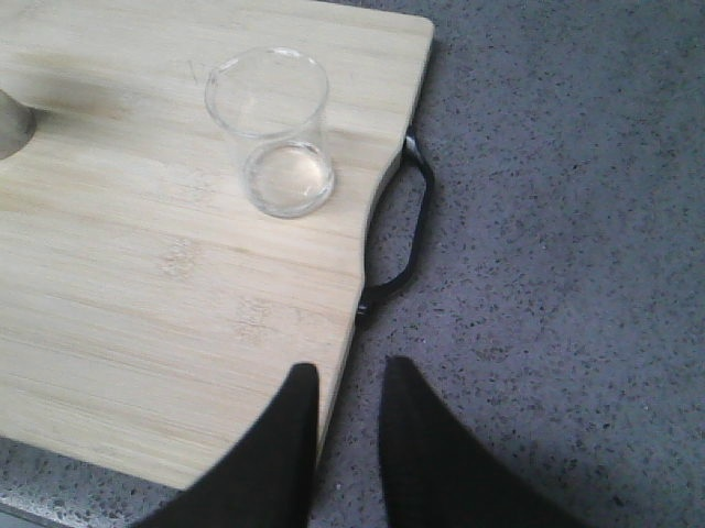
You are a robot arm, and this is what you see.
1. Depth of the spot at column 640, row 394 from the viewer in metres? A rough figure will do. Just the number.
0.23
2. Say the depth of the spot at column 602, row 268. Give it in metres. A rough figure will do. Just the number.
0.26
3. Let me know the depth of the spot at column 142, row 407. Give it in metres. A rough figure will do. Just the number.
0.22
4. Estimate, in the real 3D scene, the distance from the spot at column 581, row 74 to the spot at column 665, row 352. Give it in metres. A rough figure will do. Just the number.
0.17
